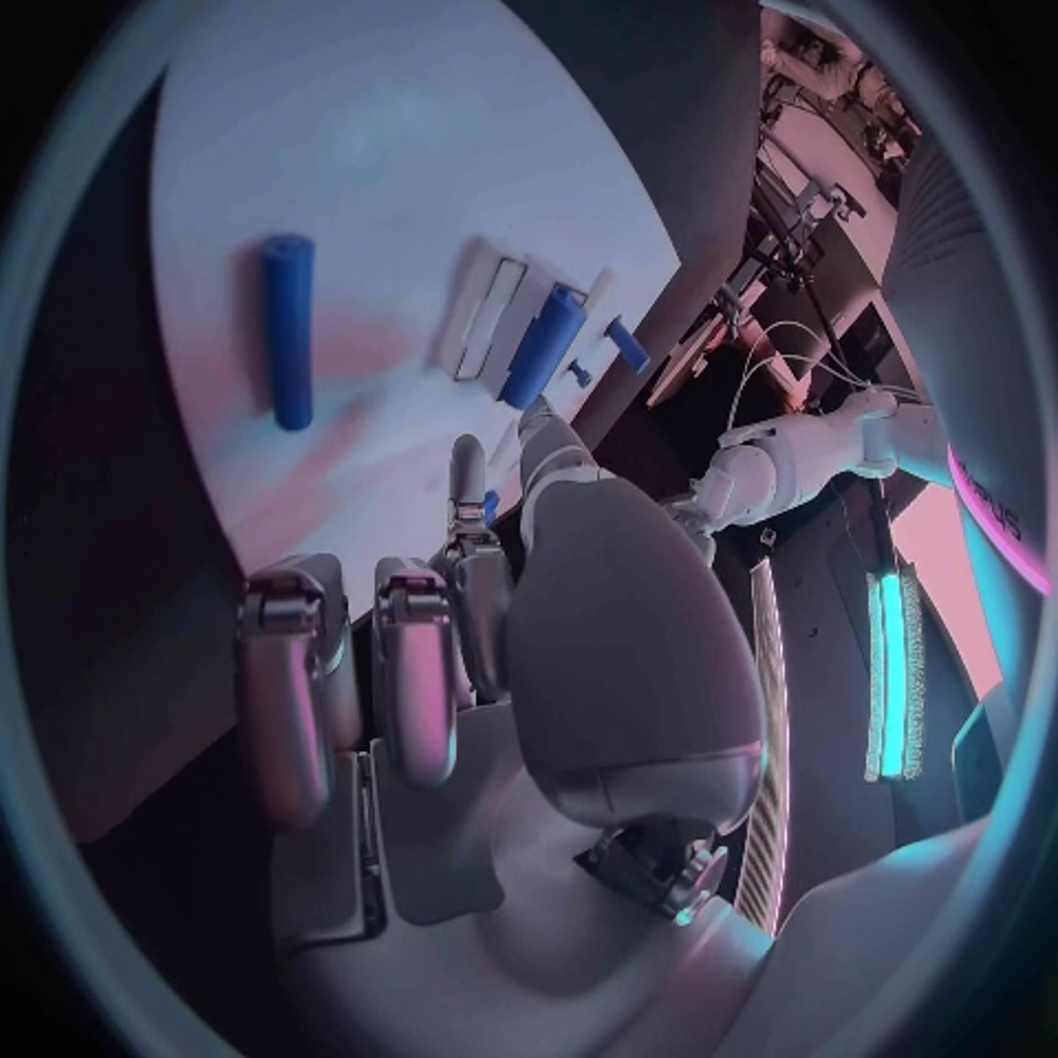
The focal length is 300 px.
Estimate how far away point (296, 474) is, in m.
0.115
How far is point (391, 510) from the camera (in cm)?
20.7
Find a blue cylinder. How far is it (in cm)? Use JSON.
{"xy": [545, 344], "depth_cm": 14.4}
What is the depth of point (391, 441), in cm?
15.5
